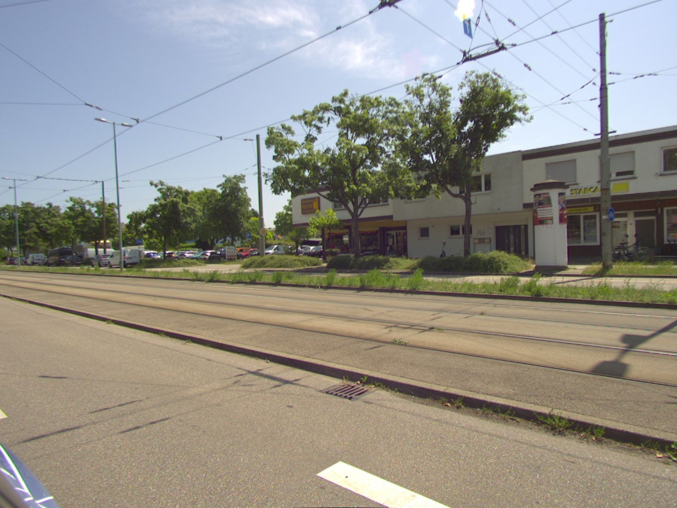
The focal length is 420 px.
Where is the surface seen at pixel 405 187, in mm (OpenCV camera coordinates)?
(4659, -4454, 29221)

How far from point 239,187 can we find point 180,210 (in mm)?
7197

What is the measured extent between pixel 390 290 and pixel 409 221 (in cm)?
2223

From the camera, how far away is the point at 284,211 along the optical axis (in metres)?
68.4

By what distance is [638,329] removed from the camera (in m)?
6.65

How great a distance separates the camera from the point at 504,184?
27.5 metres

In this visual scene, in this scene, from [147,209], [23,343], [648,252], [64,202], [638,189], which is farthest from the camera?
[64,202]

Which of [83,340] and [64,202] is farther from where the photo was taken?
[64,202]

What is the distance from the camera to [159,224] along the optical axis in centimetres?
4761

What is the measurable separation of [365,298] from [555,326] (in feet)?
18.7

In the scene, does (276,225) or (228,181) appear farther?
(276,225)

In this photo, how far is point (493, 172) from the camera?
92.0ft

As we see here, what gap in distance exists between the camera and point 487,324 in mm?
7416

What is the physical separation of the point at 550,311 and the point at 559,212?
40.9ft

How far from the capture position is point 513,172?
2710 cm

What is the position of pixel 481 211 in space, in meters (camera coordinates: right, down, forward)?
(9.78, -2.83, 28.61)

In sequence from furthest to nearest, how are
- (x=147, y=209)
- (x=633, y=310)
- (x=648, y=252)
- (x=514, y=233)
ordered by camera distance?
(x=147, y=209), (x=514, y=233), (x=648, y=252), (x=633, y=310)

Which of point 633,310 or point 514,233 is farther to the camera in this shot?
point 514,233

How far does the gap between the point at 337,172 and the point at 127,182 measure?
42.5ft

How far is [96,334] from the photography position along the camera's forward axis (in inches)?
336

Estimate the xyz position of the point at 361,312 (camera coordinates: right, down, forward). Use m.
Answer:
(0.54, 1.29, 9.59)

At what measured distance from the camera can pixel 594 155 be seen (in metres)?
24.2

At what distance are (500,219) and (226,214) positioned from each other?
3073 cm
